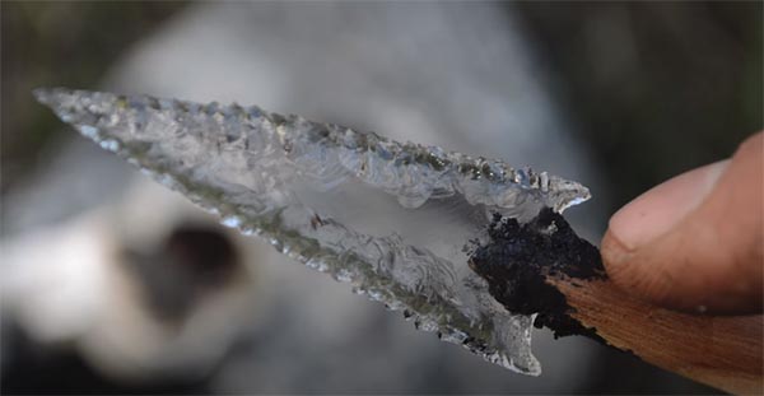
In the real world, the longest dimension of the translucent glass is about 57 mm.
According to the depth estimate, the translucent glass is 151 mm from the camera.
